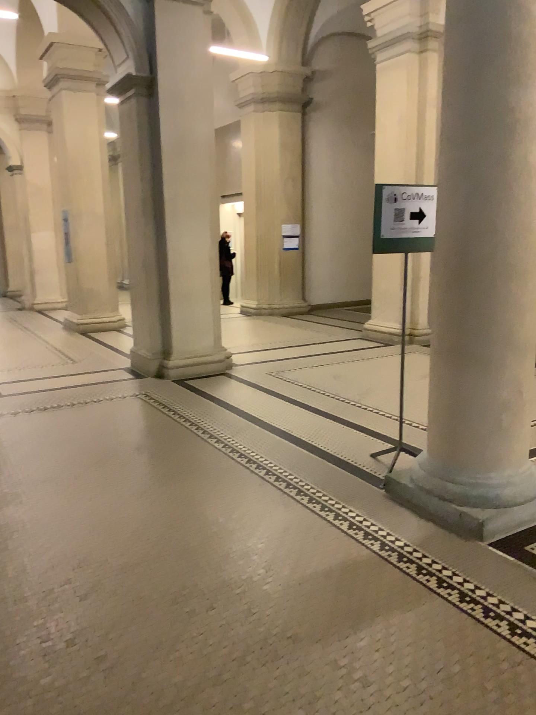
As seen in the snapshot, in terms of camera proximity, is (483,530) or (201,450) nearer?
(483,530)

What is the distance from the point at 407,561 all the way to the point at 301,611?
0.63 metres

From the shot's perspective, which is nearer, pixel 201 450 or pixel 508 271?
pixel 508 271

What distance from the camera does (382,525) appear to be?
124 inches

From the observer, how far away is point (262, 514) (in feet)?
10.9

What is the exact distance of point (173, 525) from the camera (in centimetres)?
319

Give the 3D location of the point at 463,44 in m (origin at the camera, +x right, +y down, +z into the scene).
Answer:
(0.96, -1.49, 2.91)

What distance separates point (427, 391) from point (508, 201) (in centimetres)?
109

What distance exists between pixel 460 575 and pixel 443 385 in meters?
1.00

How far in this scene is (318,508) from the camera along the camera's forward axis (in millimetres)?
3371

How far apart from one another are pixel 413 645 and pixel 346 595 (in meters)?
0.39

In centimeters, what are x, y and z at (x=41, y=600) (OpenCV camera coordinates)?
(-96, 107, 254)

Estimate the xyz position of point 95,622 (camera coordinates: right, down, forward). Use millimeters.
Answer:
(-689, 1094, 2377)

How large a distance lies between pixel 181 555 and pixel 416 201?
240 cm

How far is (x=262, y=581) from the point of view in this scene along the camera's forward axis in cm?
266

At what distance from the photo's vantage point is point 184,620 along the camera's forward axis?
2.39 m

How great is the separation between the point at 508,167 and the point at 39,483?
3241 mm

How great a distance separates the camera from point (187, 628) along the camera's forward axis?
234cm

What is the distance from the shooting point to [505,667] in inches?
83.2

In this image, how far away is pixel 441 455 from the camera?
130 inches
